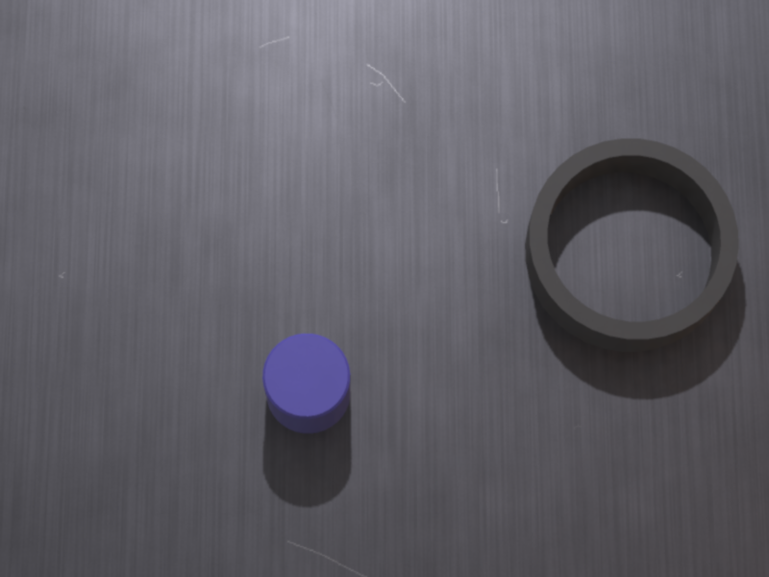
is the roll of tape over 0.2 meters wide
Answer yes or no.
no
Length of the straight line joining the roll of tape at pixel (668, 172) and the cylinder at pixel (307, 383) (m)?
about 0.190 meters
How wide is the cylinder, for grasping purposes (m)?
about 0.036 meters
